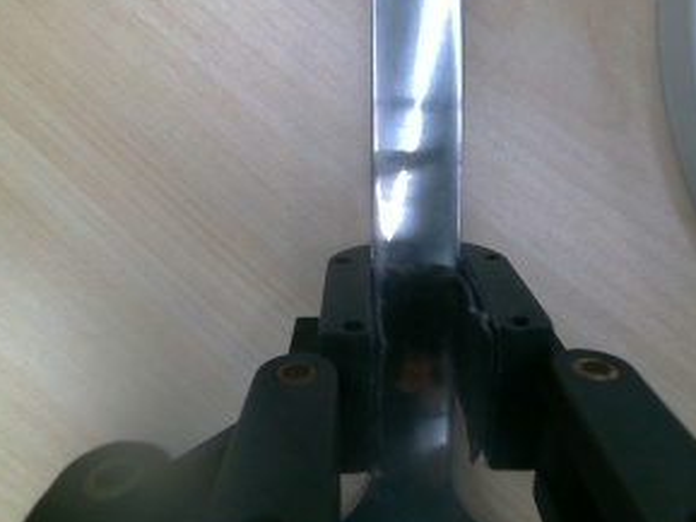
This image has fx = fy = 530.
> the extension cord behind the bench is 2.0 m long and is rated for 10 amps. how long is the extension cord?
2.0 m
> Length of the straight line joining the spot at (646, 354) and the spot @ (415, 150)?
The segment joining the spot at (646, 354) and the spot @ (415, 150) has a length of 6.8 cm.
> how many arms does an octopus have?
eight arms
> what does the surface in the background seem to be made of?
light wood
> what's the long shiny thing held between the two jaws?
it's a long flat strip that looks like the handle of a utensil.
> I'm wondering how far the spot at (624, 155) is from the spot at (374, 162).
Measured point to point, the spot at (374, 162) and the spot at (624, 155) are 5.6 cm apart.
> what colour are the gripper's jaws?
the gripper's jaws are black.
